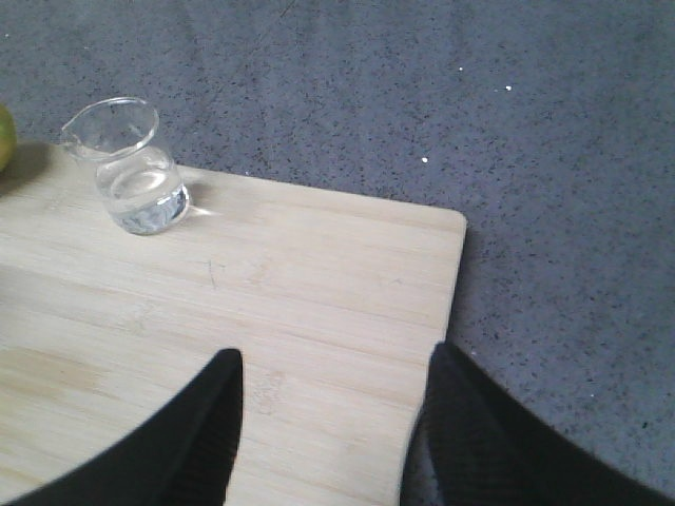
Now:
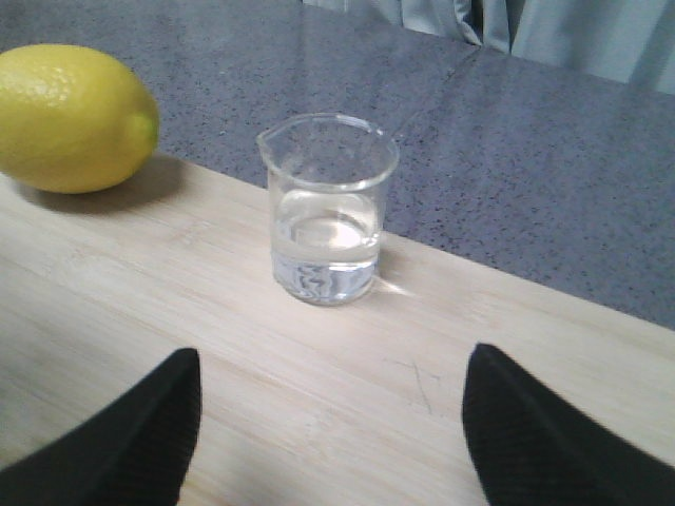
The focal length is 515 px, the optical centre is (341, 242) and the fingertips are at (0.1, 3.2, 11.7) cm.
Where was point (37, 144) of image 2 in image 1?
out of view
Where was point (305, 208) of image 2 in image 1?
[120, 170]
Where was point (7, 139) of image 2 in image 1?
out of view
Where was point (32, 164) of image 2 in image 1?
out of view
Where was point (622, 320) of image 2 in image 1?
[359, 201]
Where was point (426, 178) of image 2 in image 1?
[254, 113]
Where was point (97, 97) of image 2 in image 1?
out of view
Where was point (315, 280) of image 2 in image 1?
[137, 219]
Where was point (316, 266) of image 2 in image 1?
[133, 210]
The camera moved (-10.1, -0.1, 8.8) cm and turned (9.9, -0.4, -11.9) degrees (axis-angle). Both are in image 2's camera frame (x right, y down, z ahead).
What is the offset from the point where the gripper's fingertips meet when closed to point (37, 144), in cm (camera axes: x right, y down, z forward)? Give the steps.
In image 1: out of view, so can't triangulate
Estimated depth ≈ 21.0 cm
Right of the camera = (x - centre x) * depth / focal length = (37 - 341) * 21.0 / 515 = -12.4 cm
Down from the camera = (y - centre y) * depth / focal length = (144 - 242) * 21.0 / 515 = -4.0 cm
Offset = (right, down, depth) - fingertips = (-12.4, -4.0, 21.0) - (0.1, 3.2, 11.7) = (-12.5, -7.2, 9.3) cm
Would the fingertips close on that exact spot? no
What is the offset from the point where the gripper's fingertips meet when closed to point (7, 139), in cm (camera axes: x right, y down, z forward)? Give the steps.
In image 1: out of view, so can't triangulate
Estimated depth ≈ 21.0 cm
Right of the camera ≈ -13.4 cm
Down from the camera ≈ -4.1 cm
Offset = (right, down, depth) - fingertips = (-13.4, -4.1, 21.0) - (0.1, 3.2, 11.7) = (-13.5, -7.3, 9.3) cm
Would the fingertips close on that exact spot? no
